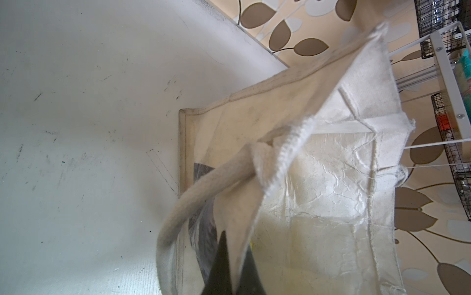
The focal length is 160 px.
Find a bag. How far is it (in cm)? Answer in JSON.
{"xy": [292, 152], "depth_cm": 7.1}
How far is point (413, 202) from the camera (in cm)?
62.1
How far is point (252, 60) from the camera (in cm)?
49.1
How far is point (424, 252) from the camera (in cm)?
58.0
